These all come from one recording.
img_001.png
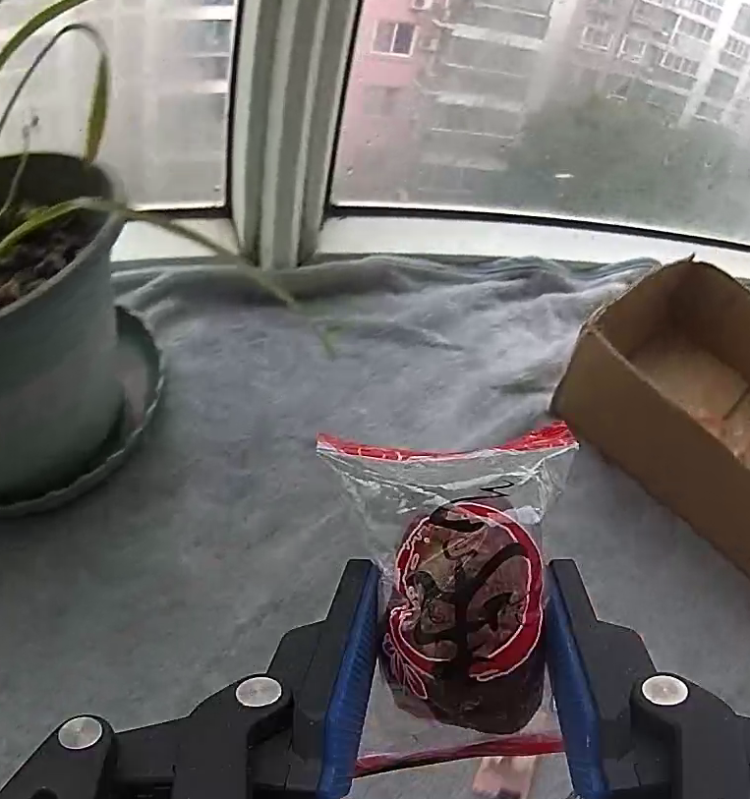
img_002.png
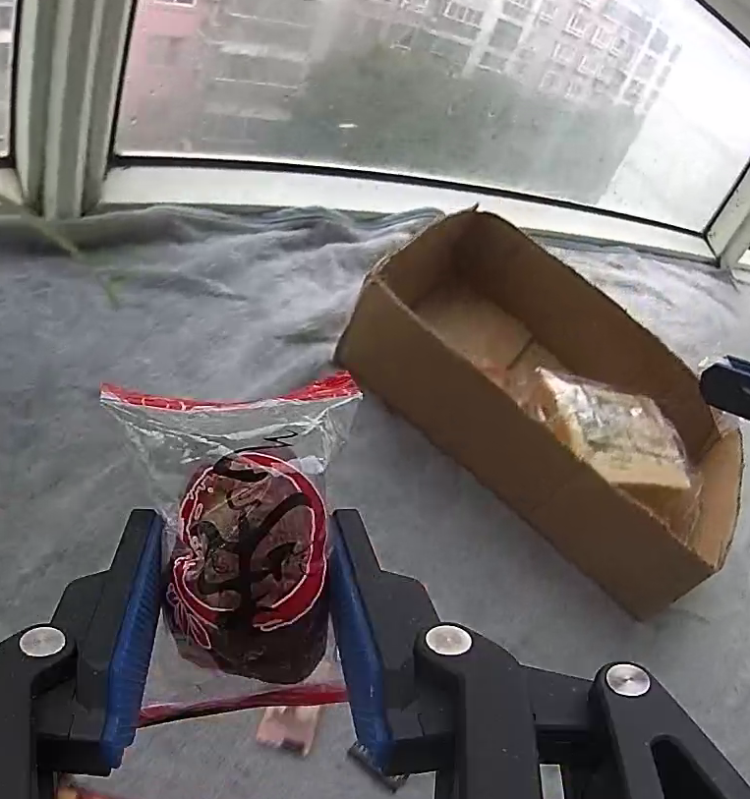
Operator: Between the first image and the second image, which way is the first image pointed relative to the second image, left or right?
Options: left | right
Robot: left
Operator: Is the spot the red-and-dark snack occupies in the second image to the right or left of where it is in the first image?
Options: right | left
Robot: left
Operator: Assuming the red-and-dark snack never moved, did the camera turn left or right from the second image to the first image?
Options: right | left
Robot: left
